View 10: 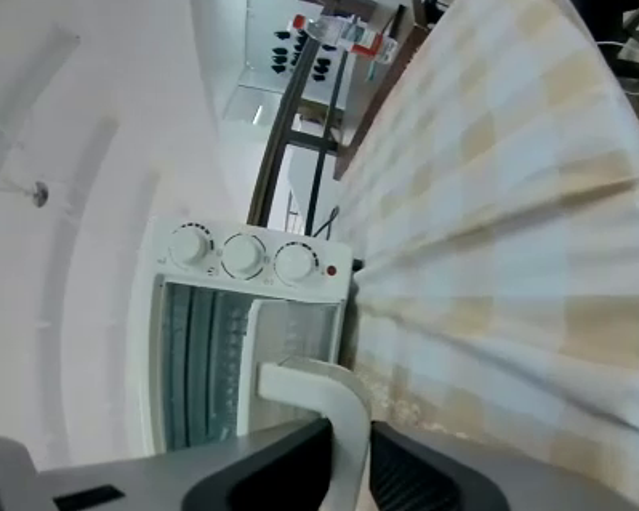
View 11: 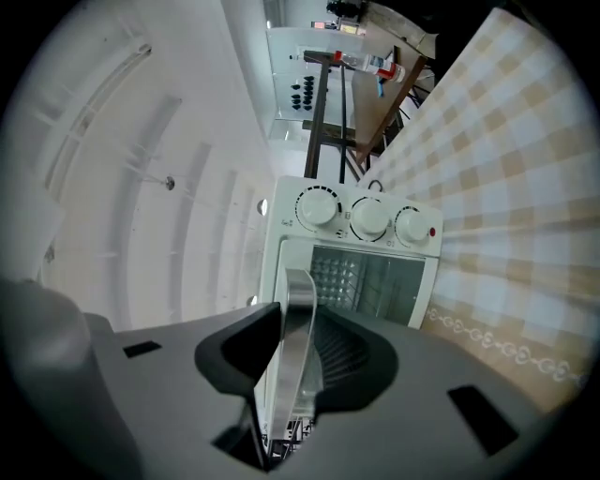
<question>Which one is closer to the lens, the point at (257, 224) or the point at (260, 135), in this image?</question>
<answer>The point at (260, 135)</answer>
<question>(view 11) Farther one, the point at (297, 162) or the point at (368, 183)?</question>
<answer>The point at (297, 162)</answer>
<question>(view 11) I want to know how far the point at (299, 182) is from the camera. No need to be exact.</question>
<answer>15 cm</answer>
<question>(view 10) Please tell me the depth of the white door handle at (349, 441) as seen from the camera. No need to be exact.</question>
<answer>8 cm</answer>
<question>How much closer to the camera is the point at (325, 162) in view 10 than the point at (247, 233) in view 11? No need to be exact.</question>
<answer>411 cm</answer>
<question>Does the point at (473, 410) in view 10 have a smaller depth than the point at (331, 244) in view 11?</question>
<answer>Yes</answer>
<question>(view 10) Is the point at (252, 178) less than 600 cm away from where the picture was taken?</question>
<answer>Yes</answer>
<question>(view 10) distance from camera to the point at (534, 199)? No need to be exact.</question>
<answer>9 cm</answer>
